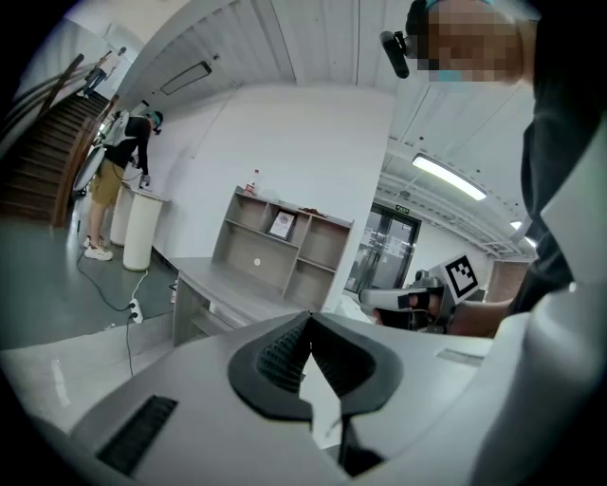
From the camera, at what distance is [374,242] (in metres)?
3.427

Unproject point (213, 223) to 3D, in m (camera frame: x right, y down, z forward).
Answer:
(-0.842, -0.155, 1.178)

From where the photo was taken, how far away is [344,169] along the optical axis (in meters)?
1.006

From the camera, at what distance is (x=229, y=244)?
111.9 centimetres

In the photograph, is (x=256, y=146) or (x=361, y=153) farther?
(x=256, y=146)

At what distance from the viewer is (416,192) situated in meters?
2.472

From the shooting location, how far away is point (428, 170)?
4.416ft

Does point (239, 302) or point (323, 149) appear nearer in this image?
point (239, 302)

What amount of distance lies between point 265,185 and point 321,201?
0.487m

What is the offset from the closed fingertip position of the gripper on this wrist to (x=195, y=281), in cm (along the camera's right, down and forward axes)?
(-58.5, 16.3, 51.9)

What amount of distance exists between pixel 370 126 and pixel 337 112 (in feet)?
1.140

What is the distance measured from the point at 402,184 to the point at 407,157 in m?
1.017

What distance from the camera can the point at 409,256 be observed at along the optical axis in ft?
10.621

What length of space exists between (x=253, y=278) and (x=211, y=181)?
107.2 centimetres

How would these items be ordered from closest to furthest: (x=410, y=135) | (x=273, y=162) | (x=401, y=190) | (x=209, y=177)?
(x=273, y=162), (x=209, y=177), (x=410, y=135), (x=401, y=190)

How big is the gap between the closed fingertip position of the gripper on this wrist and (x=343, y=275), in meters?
0.899

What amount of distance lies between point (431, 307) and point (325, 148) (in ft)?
4.032

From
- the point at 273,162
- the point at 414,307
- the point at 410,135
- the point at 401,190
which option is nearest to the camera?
the point at 414,307

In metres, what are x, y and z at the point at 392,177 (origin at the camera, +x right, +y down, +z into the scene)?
(1.704, -1.233, 2.447)

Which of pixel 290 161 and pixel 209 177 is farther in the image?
pixel 209 177

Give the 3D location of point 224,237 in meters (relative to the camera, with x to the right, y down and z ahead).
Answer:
(-0.649, -0.021, 1.051)

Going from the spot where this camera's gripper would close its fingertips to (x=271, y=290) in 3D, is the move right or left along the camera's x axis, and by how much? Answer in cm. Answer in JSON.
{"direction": "left", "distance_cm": 23.6}

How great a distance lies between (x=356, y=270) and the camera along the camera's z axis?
3451 mm

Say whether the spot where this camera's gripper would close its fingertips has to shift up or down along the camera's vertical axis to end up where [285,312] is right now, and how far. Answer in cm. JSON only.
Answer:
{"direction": "down", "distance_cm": 32.9}

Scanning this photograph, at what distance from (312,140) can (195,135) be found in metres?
1.706

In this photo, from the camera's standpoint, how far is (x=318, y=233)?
100.4 centimetres

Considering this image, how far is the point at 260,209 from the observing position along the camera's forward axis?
1092 mm
